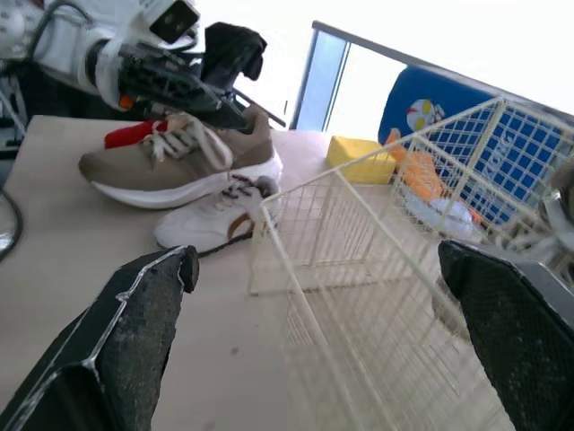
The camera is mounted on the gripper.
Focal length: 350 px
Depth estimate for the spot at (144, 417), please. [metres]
0.071 metres
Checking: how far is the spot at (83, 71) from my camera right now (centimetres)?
33.5 centimetres
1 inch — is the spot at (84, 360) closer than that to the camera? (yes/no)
no
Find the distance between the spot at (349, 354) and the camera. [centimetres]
34.1 centimetres
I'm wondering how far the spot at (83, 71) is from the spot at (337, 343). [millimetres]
363 millimetres
